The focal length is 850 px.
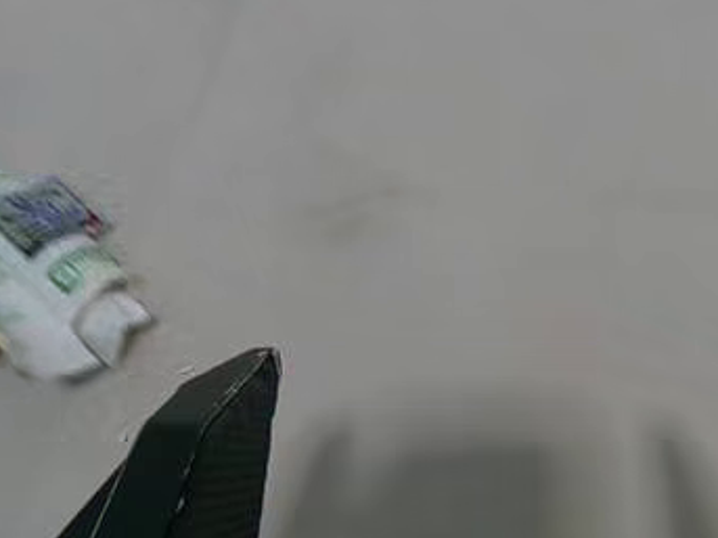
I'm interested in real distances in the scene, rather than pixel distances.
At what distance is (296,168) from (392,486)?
0.08 m

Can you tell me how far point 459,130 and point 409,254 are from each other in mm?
36

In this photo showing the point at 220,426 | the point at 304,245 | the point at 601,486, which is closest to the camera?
the point at 220,426

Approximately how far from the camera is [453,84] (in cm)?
21.0

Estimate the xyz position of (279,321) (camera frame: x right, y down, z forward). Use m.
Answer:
(-0.017, 0.011, 0.186)

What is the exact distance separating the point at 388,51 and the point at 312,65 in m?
0.02

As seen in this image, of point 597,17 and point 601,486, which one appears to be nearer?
point 601,486

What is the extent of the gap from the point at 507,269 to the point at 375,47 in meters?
0.07

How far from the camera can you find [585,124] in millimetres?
197

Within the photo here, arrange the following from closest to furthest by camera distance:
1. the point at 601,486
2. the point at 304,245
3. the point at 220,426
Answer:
the point at 220,426
the point at 601,486
the point at 304,245

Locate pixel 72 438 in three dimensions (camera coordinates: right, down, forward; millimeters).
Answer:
(-58, 35, 181)

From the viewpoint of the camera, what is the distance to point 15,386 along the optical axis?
0.618 feet

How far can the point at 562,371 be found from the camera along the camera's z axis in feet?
0.56

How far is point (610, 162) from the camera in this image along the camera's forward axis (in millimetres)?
191

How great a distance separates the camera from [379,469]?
0.547 ft

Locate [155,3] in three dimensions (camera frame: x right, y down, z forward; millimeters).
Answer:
(-55, -73, 240)

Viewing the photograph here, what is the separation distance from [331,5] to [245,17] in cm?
2.3

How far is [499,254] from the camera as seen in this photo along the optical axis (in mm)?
184

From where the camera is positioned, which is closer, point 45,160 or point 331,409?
point 331,409

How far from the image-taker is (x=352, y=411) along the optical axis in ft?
0.57

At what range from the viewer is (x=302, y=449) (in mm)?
172

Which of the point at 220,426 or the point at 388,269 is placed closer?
the point at 220,426
